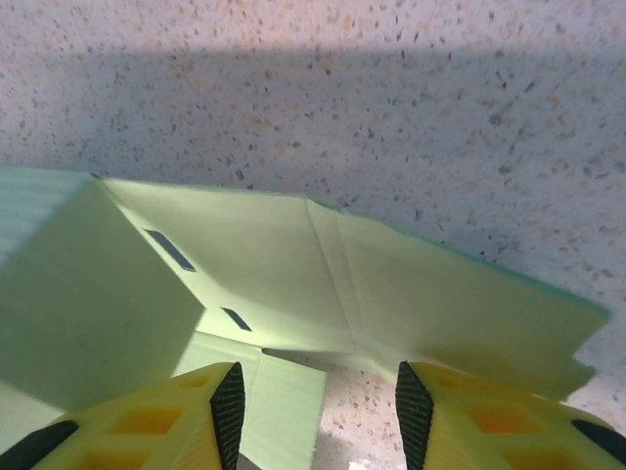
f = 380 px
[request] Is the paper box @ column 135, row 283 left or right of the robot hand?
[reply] Left.
